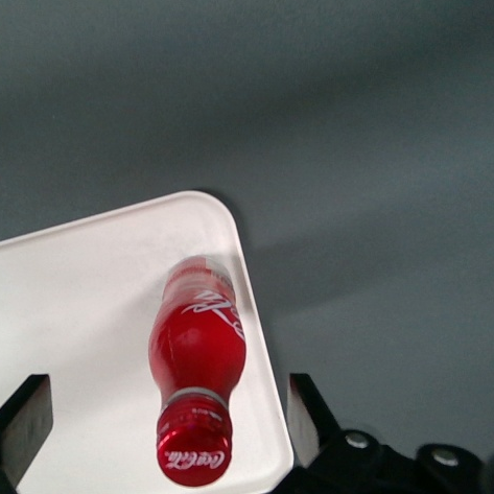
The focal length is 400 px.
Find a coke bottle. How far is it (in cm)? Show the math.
Location: (196, 353)
Endpoints: (151, 371), (242, 371)
Size in pixels = 242 - 151 = 91 px
Physical size ≈ 4.5 cm
Distance from the camera = focal length × physical size / size in pixels = 400 × 4.5 / 91 = 19.8 cm
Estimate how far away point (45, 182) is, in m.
0.30
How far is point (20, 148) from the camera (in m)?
0.29
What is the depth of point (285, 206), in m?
0.30
